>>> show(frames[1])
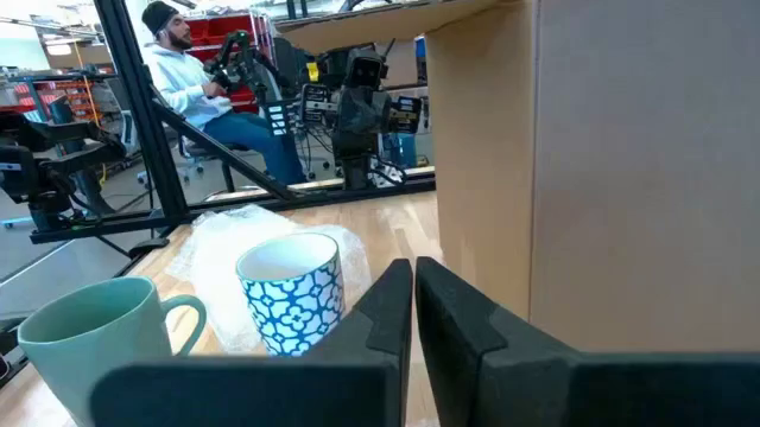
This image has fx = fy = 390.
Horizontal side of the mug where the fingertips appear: right
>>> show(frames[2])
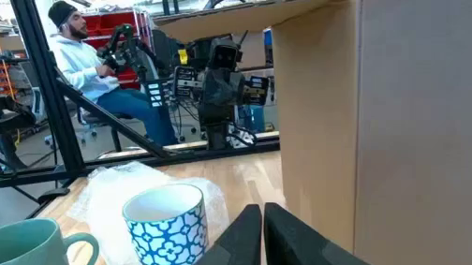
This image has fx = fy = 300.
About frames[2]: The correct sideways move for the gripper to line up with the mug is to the left.
